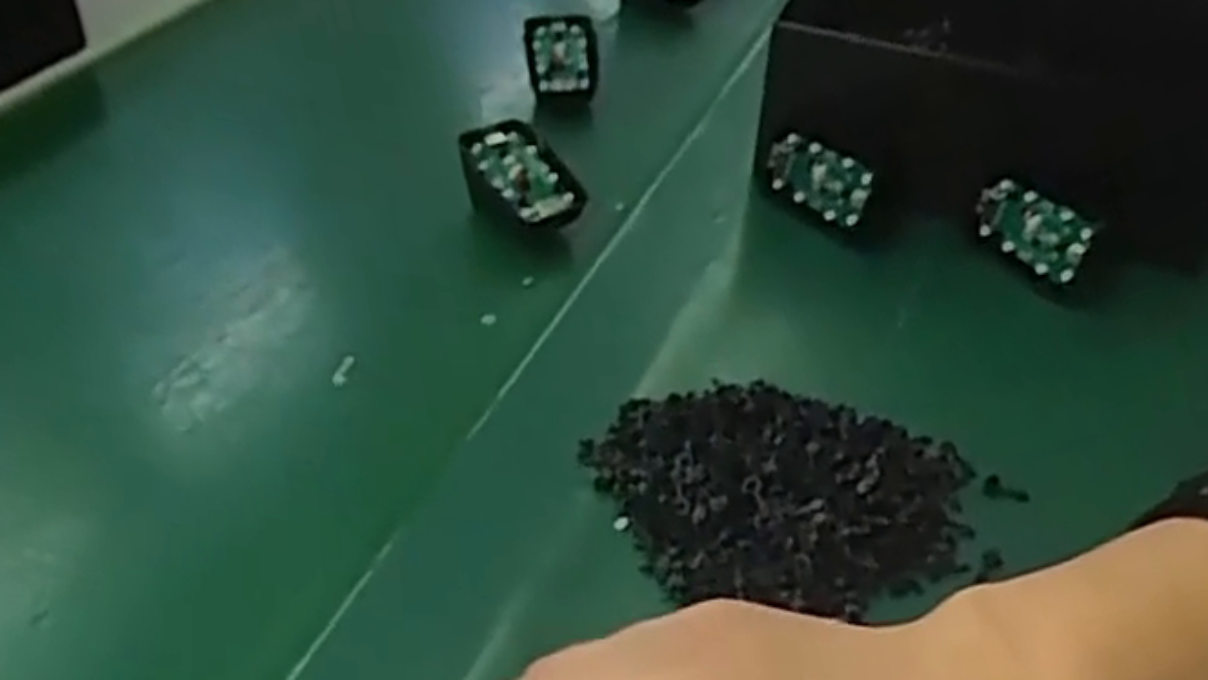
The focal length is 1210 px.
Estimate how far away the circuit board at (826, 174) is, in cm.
62.4
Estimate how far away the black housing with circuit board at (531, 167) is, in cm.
62.4
